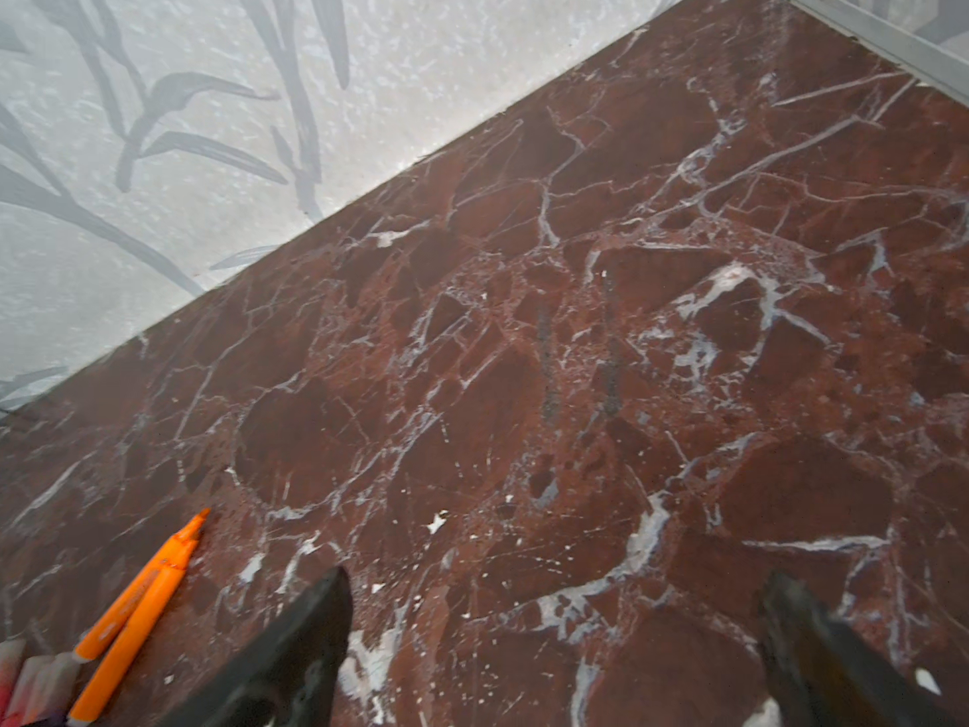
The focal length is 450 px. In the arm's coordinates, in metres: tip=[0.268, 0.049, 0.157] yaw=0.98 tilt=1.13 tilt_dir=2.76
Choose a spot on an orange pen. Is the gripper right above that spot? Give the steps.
Orange pen: pixel (103, 631)
Going straight down, the gripper lands at: (678, 631)
Error right in the picture ~ -0.421 m
Error up in the picture ~ 0.013 m
Picture right, in the arm's axes = (cos(yaw), sin(yaw)) = (cos(0.98), sin(0.98)) = (0.557, 0.830)
Picture up, in the arm's axes = (-sin(yaw), cos(yaw)) = (-0.830, 0.557)
Move = error right * picture right + error up * picture up = -0.421 * (0.557, 0.830) + 0.013 * (-0.830, 0.557) = (-0.245, -0.342) m
Goal = tip + move = (0.268, 0.049) + (-0.245, -0.342) = (0.023, -0.293) m
Distance to move = sqrt((-0.245)**2 + (-0.342)**2) = 0.421 m
Lined up (within 0.02 m)? 0.421 >= 0.02, so no
